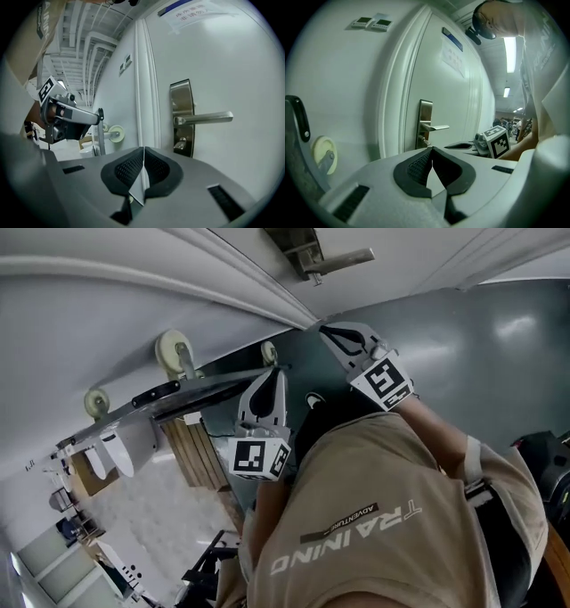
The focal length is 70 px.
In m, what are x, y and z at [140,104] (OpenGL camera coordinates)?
(-0.013, 0.044, -0.318)

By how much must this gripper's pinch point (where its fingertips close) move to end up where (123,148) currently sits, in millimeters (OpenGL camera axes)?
(-154, -235, -400)

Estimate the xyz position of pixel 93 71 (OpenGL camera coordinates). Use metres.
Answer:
(-1.465, 1.229, -1.476)

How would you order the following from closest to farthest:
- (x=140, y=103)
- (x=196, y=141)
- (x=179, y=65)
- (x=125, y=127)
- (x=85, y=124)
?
(x=85, y=124), (x=196, y=141), (x=179, y=65), (x=140, y=103), (x=125, y=127)

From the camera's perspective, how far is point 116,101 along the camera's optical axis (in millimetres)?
610

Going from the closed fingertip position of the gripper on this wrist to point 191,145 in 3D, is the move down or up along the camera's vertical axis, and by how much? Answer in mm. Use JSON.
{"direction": "down", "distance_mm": 43}

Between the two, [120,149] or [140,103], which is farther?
[120,149]

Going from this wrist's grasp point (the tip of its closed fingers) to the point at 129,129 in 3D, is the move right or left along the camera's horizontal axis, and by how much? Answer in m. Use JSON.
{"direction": "left", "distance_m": 0.089}

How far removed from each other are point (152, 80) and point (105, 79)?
3.873ft

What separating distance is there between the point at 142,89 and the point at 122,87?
0.286m

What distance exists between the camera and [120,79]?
0.547 meters

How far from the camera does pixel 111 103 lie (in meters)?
0.745

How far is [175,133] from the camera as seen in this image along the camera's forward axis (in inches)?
8.26

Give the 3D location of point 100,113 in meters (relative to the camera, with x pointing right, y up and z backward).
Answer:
(-0.244, 0.001, -0.338)

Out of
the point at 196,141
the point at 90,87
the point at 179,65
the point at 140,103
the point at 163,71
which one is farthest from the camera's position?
the point at 90,87

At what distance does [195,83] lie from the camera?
0.547ft

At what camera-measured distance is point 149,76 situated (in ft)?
0.974

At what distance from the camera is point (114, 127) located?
17.30 inches

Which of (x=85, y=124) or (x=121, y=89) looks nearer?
(x=85, y=124)

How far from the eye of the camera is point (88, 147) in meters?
1.650

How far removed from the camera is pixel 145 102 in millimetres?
307

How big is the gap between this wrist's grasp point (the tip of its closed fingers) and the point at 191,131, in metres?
0.162

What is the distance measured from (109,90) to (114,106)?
12.12 inches

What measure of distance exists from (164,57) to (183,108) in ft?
0.793

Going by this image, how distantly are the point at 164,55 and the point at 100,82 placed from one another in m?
1.964

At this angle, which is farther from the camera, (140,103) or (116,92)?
(116,92)

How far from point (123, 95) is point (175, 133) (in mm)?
436
